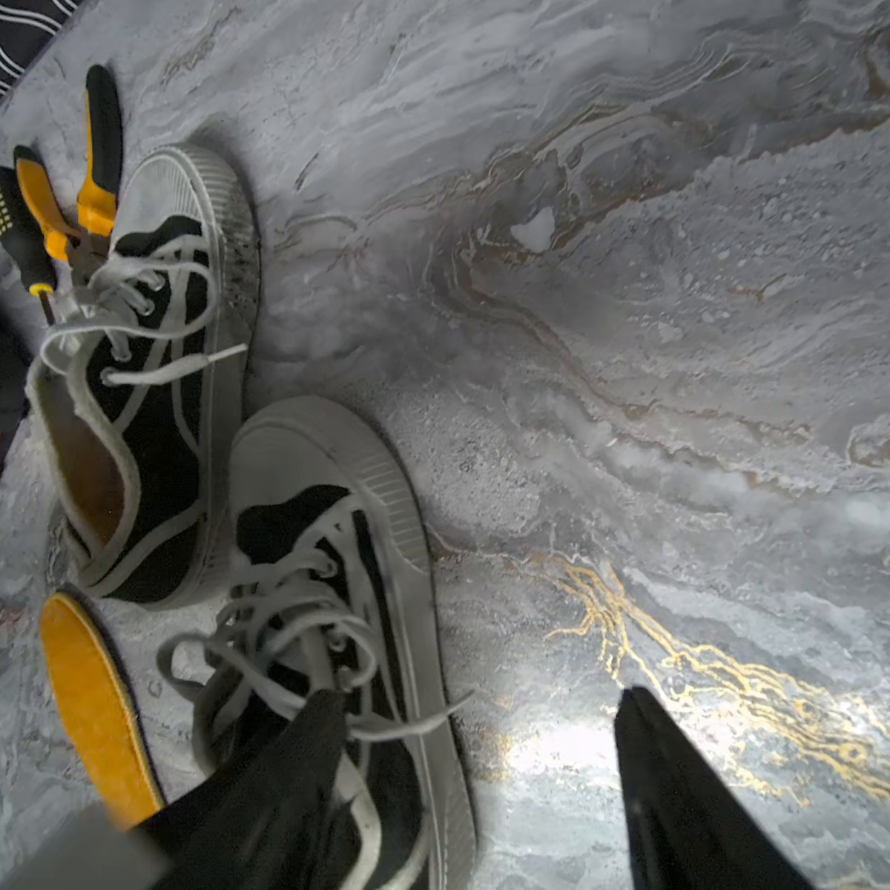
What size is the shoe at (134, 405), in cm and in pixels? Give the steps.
Real span ≈ 24.6 cm
Edge pixels: (113, 596), (164, 147)
Span in pixels = √((164 − 113)² + (596 − 147)²) = 452 px
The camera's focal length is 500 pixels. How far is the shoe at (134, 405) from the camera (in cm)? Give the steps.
Distance from the camera = focal length × real span ÷ span in pixels = 500 × 24.6 ÷ 452 = 27.2 cm
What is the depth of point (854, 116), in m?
0.19
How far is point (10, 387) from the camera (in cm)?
37.9
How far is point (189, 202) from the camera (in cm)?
29.3
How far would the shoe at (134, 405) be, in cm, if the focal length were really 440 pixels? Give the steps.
Distance from the camera = focal length × real span ÷ span in pixels = 440 × 24.6 ÷ 452 = 23.9 cm
